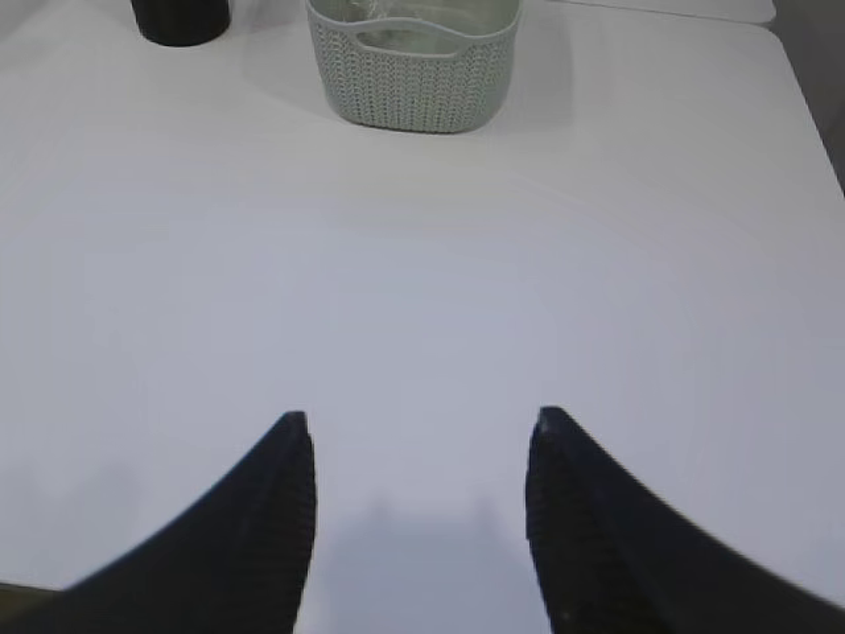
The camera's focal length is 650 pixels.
[request] If I want the jaws centered on the basket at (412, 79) vertically in the wrist view, how far up or down do I go? Report lengths in cm. A rough figure will do.
[reply] up: 2
